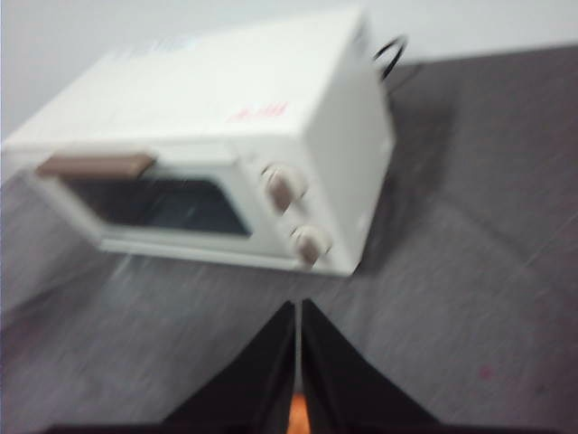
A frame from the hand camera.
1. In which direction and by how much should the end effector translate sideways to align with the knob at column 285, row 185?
Left 8 millimeters.
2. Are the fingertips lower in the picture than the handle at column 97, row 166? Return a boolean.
True.
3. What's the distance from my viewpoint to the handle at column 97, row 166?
354 millimeters.
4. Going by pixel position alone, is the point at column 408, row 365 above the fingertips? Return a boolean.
False.
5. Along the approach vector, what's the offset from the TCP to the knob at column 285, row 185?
193 millimeters.
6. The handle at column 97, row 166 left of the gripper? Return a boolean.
True
